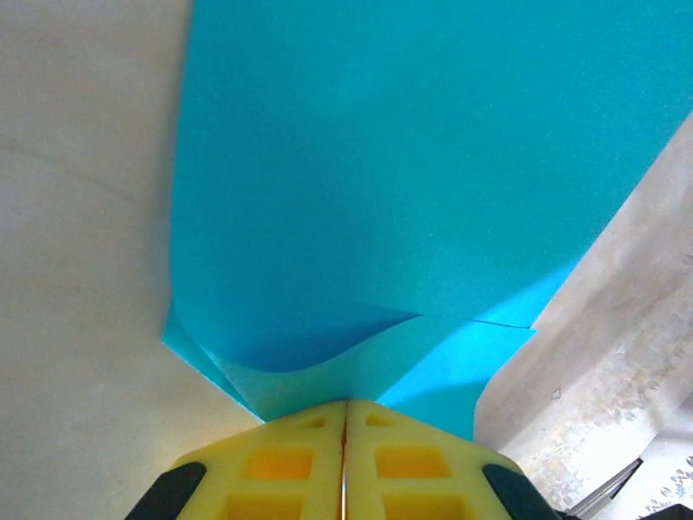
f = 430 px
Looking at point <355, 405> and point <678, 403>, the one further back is point <678, 403>.
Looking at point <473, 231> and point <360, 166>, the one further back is point <473, 231>.
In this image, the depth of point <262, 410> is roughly 8 centimetres.
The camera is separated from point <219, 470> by 6 centimetres.
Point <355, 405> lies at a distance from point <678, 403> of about 59 centimetres.
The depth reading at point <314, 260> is 7 centimetres.
